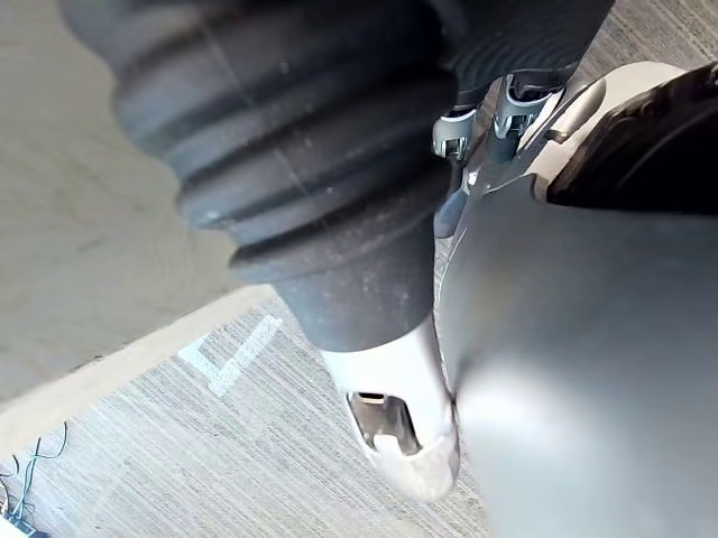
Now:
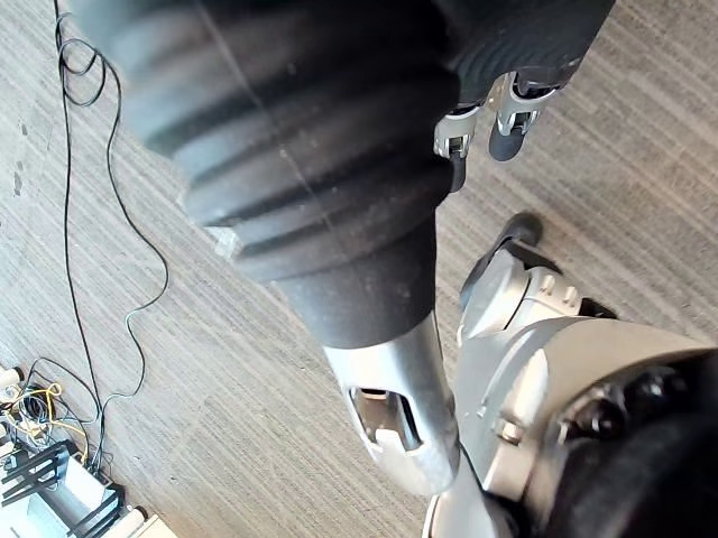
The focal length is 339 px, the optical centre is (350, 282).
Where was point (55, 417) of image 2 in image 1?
out of view
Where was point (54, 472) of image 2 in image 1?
out of view
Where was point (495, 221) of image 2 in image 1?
hidden
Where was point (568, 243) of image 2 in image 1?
hidden
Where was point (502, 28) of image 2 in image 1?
on the gripper
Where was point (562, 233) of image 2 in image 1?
hidden
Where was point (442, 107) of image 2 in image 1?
on the gripper
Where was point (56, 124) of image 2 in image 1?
out of view
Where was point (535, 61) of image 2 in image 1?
on the gripper
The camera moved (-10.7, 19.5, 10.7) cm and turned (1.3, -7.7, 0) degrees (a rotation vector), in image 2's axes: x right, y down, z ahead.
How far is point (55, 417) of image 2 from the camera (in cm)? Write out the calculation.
Same point in image 1: out of view, so can't triangulate
Depth by eye ~ 105.0 cm
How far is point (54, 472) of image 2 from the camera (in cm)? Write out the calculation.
Same point in image 1: out of view, so can't triangulate
Depth by eye ~ 106.6 cm
